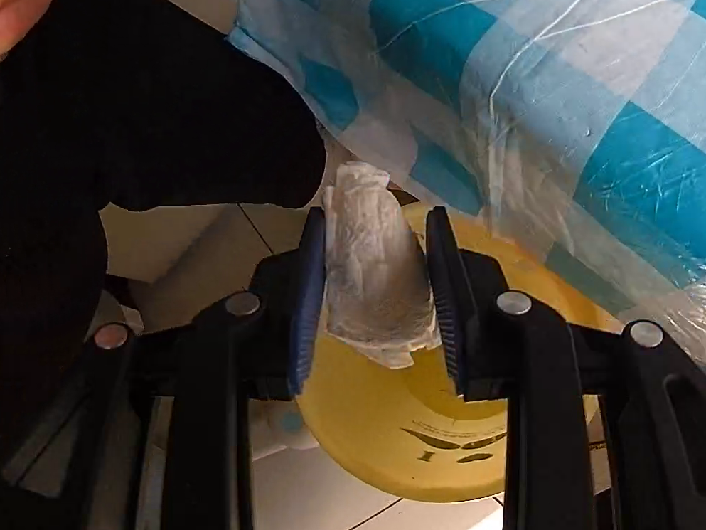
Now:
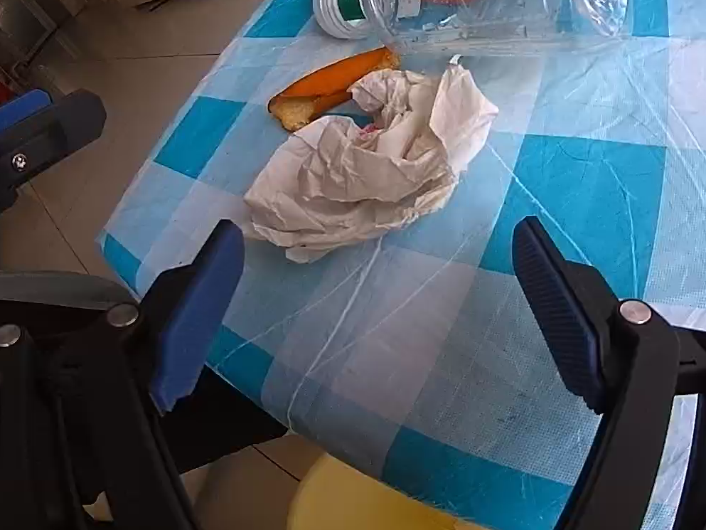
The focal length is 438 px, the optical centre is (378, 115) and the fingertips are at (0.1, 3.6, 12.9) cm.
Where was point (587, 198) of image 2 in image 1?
out of view
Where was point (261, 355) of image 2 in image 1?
[482, 15]
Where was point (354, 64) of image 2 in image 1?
out of view
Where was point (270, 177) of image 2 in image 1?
out of view
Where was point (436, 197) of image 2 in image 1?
out of view
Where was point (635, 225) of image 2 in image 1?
out of view
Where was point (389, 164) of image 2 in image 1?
out of view
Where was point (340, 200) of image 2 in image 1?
out of view
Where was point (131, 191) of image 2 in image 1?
out of view
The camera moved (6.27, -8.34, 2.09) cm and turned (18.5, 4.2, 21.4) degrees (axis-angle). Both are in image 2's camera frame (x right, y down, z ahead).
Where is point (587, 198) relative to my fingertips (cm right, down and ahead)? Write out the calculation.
Same point in image 1: out of view, so can't triangulate
Depth ~ 13.0 cm
Right of the camera ~ 6.9 cm
Down from the camera ~ 2.7 cm
Offset = (right, down, depth) - fingertips = (6.9, 2.7, 13.0) - (0.1, 3.6, 12.9) = (6.8, -0.9, 0.1) cm
If I closed now, would that point be between the fingertips? no
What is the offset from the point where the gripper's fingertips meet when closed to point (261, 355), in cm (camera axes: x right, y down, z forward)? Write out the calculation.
Same point in image 1: (482, 15)
Lens distortion: too large to triangulate
Depth ~ 14.0 cm
Right of the camera ~ -4.3 cm
Down from the camera ~ 8.9 cm
Offset = (right, down, depth) - fingertips = (-4.3, 8.9, 14.0) - (0.1, 3.6, 12.9) = (-4.4, 5.3, 1.1) cm
If I closed now, would that point be between the fingertips? no
